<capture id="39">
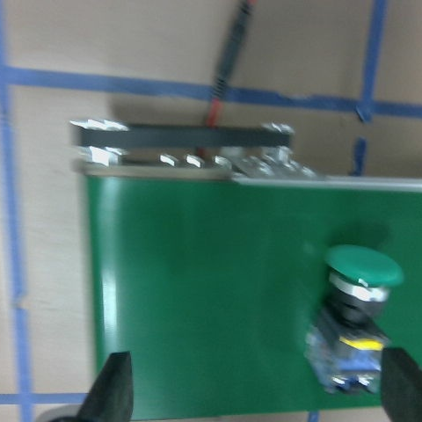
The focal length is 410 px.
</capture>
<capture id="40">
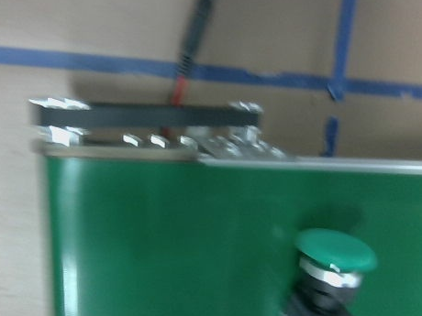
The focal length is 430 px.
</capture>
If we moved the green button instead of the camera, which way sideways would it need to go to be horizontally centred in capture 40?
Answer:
left
